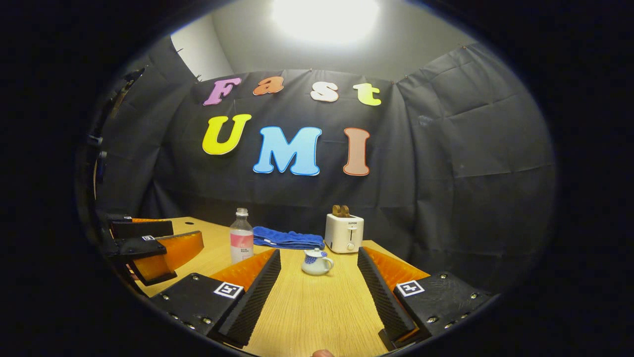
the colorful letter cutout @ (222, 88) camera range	829 mm.
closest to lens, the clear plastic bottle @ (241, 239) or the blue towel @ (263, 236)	The clear plastic bottle.
